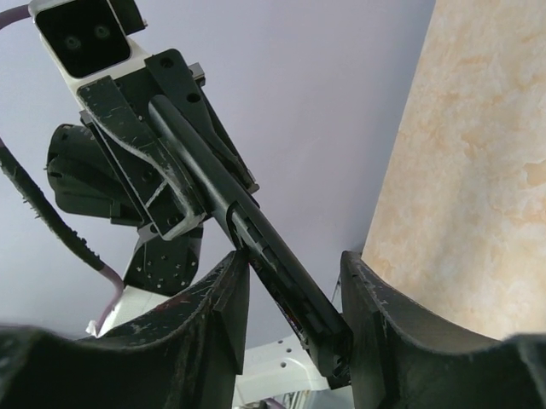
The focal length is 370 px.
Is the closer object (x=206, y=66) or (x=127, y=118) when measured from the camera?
(x=127, y=118)

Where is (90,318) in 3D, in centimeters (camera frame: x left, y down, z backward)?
(35.2, 22.2, -74.4)

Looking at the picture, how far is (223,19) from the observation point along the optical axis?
2.087 feet

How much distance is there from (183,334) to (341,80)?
687 millimetres

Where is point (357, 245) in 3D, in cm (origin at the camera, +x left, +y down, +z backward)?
(-18.5, 9.0, -78.7)

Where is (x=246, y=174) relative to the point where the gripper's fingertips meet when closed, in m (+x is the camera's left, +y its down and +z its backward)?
(0.021, -0.036, -0.030)

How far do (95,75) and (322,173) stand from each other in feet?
1.760

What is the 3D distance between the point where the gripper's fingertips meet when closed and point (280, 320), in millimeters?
691

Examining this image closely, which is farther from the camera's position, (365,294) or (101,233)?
(101,233)

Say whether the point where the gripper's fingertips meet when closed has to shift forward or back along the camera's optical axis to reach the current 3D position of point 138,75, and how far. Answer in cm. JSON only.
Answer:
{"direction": "forward", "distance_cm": 8.0}

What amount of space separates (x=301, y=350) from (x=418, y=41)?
0.601 m

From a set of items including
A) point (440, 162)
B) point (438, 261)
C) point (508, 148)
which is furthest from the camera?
point (440, 162)

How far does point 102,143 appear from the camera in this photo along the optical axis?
0.752ft

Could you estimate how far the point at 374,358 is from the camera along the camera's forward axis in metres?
0.074

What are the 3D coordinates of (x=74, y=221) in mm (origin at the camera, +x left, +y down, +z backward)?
(353, 31, -689)

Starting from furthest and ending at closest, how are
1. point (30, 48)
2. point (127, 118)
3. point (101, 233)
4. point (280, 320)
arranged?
point (280, 320) > point (101, 233) > point (30, 48) > point (127, 118)

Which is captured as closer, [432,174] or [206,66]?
[432,174]

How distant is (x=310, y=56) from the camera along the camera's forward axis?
2.201 ft

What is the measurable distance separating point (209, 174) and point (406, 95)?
26.13 inches

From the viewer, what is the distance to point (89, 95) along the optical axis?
212 mm

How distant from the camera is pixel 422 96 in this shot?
60.5cm

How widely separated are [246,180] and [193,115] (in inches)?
2.23

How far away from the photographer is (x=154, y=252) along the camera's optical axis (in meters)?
0.343

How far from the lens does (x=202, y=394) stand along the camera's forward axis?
0.232ft

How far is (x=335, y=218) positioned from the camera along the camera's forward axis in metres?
0.762

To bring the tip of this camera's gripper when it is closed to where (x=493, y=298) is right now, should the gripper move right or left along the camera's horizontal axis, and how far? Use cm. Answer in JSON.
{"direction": "right", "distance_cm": 23.8}

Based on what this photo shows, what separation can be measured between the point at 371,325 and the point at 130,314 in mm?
324
